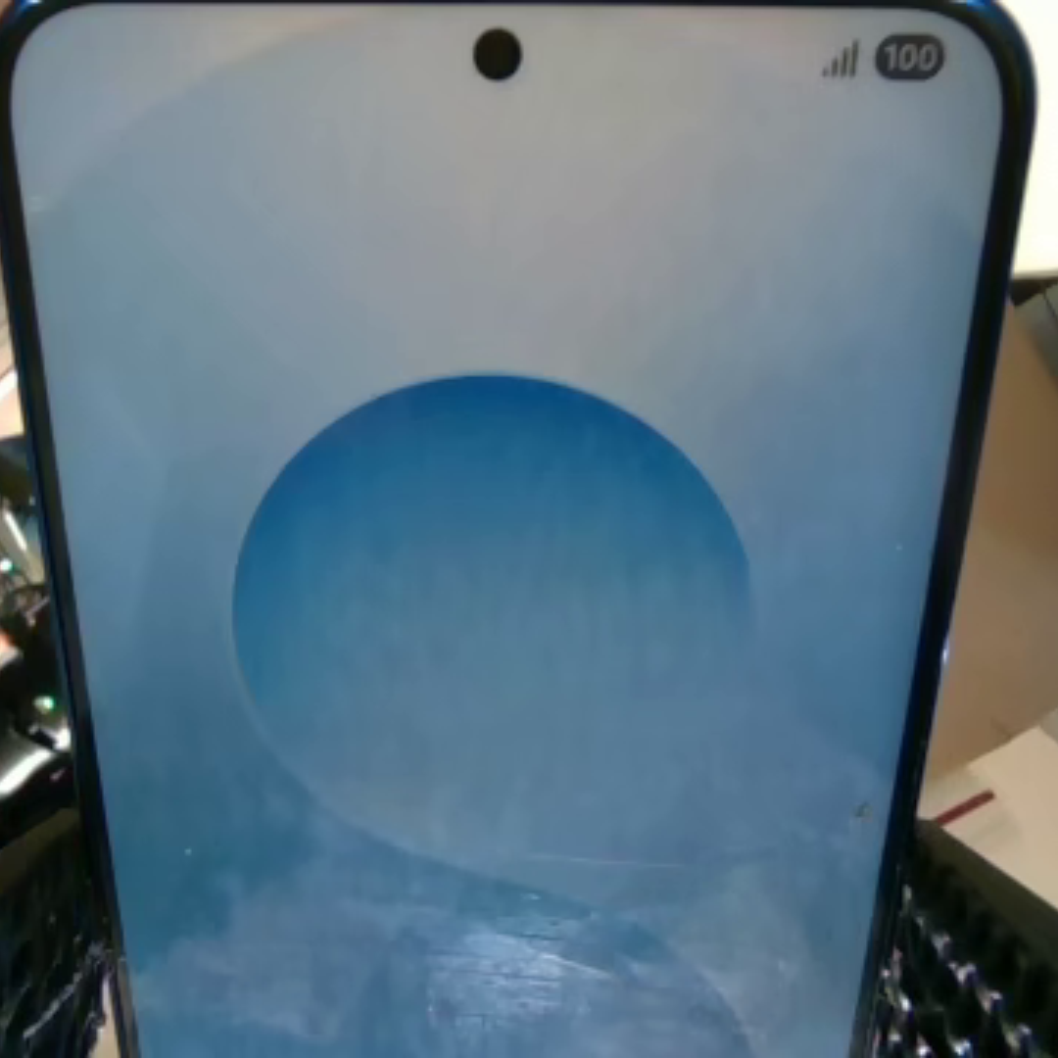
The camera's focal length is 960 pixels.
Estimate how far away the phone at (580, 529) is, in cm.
7.8
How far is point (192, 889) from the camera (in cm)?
8.8
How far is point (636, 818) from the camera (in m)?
0.085
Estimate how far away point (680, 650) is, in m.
0.080
